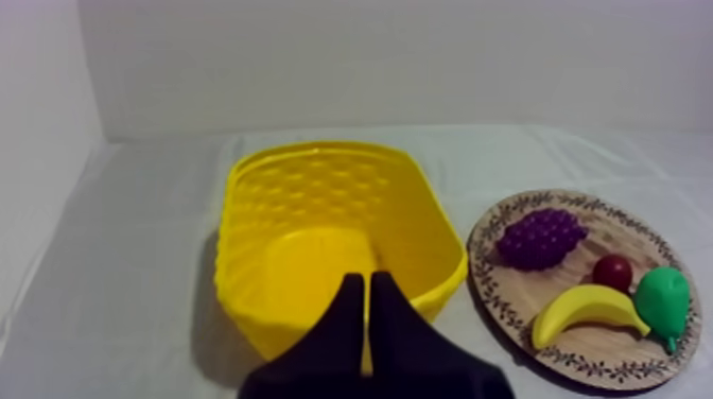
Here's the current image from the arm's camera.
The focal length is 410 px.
Query: Tell me the distance from the camera to the surface at [16, 119].
Result: It's roughly 37.6 cm from the lens.
Query: Range to the surface at [46, 37]?
Result: Around 42.8 cm.
Query: Give an estimate of the distance between the surface at [521, 67] and the surface at [183, 82].
Result: Somewhere around 61.1 cm.
Query: Give me the depth of the surface at [389, 38].
Result: The surface at [389, 38] sits about 64.6 cm away.
Query: Can you tell how far the surface at [183, 82] is from the camera?
Result: About 63.0 cm from the camera.
Query: What's the distance to the surface at [433, 300] from the camera position?
Result: It's roughly 27.2 cm from the lens.
Query: Can you tell how much farther the camera is from the surface at [521, 67] than from the surface at [250, 306]?
Result: Approximately 35.4 cm.
